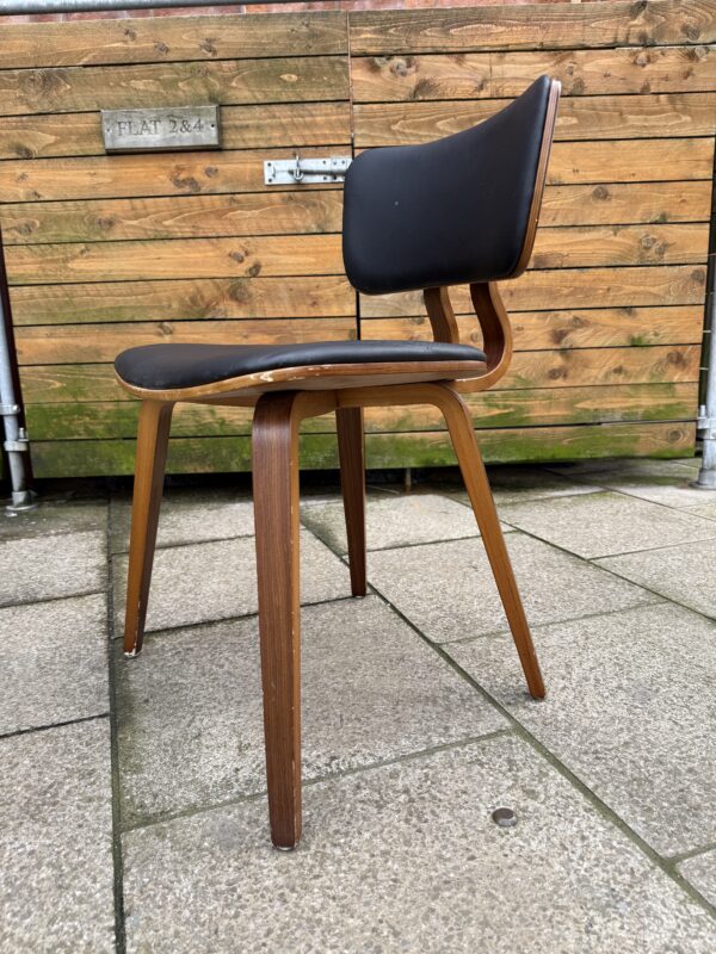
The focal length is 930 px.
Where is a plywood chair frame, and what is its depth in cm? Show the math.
Position in the image: (281, 494)
Edge pixels: (275, 840), (555, 88)
Span in pixels = √((555 - 275)² + (840 - 88)²) = 802 px
True span ≈ 84.7 cm
Distance from the camera = focal length × true span / span in pixels = 930 × 84.7 / 802 = 98.2 cm
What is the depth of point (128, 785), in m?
1.036
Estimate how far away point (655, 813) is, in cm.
98.2
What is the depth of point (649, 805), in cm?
99.1
